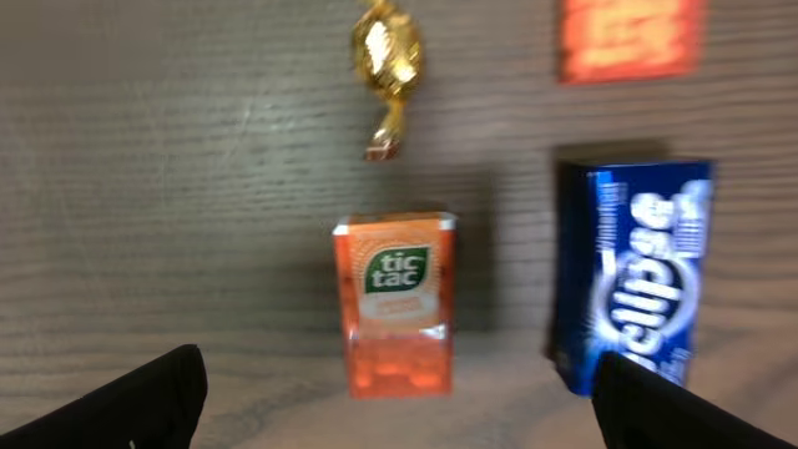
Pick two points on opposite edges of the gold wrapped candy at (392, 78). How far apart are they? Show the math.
Actual size: about 1.7 cm
Edge pixels: (363, 81), (420, 76)
Size in pixels = sqrt((420 - 363)^2 + (81 - 76)^2) = 57 px
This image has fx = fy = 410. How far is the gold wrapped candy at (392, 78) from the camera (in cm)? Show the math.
Depth = focal length * actual size / size in pixels = 410 * 1.7 / 57 = 12.2 cm
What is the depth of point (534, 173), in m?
0.136
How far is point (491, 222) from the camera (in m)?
0.140
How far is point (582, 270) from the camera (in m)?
0.130
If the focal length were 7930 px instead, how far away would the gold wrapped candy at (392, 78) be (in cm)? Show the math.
Depth = focal length * actual size / size in pixels = 7930 * 1.7 / 57 = 236.5 cm
